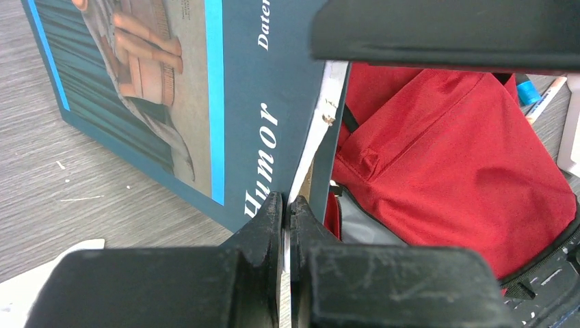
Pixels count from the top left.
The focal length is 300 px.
- Out of the book at (226, 116) and the spot at pixel (282, 79), which is closer in?
- the spot at pixel (282, 79)
- In terms of depth, which comes first from the camera: the spot at pixel (69, 67) or the spot at pixel (93, 203)?
- the spot at pixel (69, 67)
- Is the camera closer to the spot at pixel (546, 188) than to the spot at pixel (575, 125)? (yes/no)
- yes
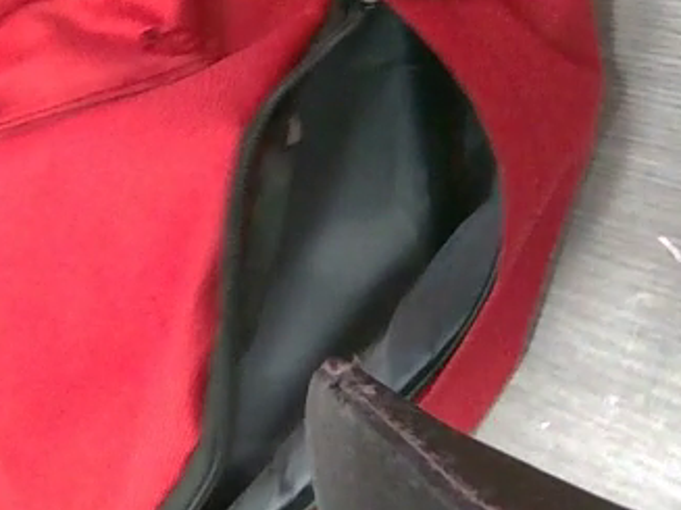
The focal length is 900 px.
- Out of the spot at pixel (300, 188) and the spot at pixel (555, 357), which is closer in?
- the spot at pixel (300, 188)
- In terms of depth, which comes first from the camera: the spot at pixel (330, 315) or the spot at pixel (609, 286)?
- the spot at pixel (330, 315)
- Is the camera closer to the spot at pixel (584, 200) than to the bag at (57, 169)? (yes/no)
- no
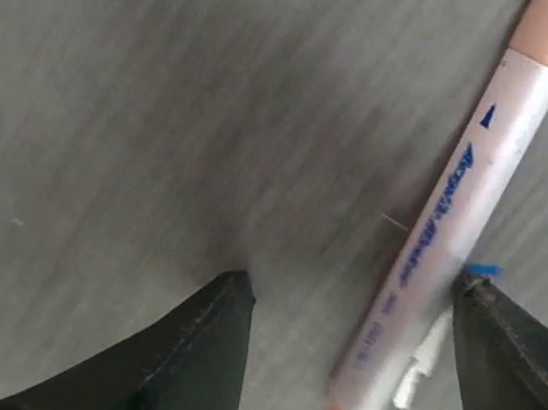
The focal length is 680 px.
- Is the camera closer to the spot at pixel (35, 293) than to the peach-capped white marker at (489, 169)? (yes/no)
- no
